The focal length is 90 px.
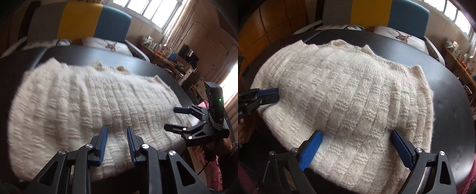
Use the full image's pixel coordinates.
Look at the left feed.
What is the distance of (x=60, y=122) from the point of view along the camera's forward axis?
3.96 inches

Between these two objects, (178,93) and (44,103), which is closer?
(44,103)

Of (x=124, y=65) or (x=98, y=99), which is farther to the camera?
(x=124, y=65)

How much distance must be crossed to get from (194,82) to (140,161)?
9.808ft

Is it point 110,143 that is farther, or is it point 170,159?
point 110,143

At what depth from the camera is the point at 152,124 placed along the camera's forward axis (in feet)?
0.54

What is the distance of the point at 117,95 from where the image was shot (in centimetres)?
15.9

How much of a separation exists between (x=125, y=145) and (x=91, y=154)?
0.211 feet

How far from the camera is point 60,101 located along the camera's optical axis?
11.3cm

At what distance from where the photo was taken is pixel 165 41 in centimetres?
120.0

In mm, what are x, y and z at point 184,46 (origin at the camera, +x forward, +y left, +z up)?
(1468, -1679, 1438)

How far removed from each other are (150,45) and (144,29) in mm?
319

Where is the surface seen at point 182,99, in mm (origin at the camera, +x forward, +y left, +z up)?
(452, -399, 26)

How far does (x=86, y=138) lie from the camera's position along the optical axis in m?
0.11

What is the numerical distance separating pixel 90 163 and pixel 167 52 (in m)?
1.75

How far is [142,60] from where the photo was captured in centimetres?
55.9

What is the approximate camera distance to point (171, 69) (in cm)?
141.3
